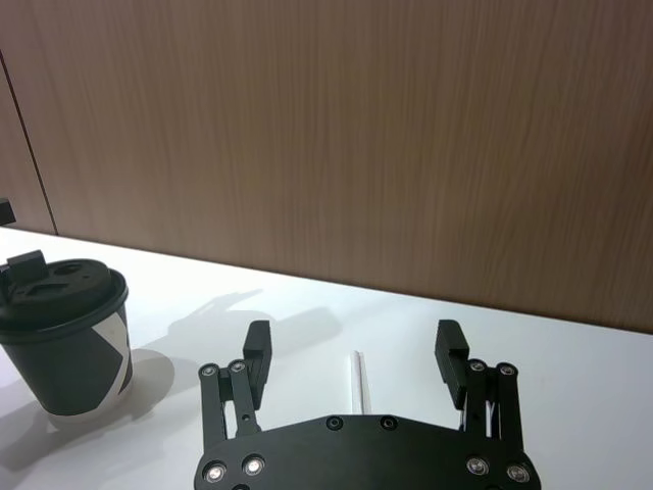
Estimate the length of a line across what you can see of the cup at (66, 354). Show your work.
Actual size ≈ 11.9 cm
Edges: (66, 260), (66, 421)
Size in pixels = 421 − 260 = 161 px
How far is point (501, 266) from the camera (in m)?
0.414
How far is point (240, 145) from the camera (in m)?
0.457
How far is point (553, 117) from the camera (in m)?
0.343
